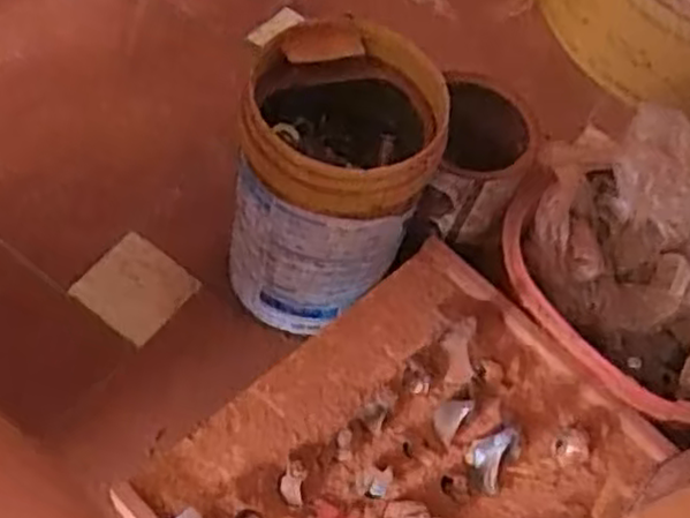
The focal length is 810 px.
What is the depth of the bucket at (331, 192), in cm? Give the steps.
Endpoints: (373, 23), (282, 332)
Real span ≈ 22.5 cm
Span in pixels = √((373 - 282)² + (332 - 23)²) = 322 px
Depth = focal length × real span / span in pixels = 810 × 22.5 / 322 = 56.6 cm
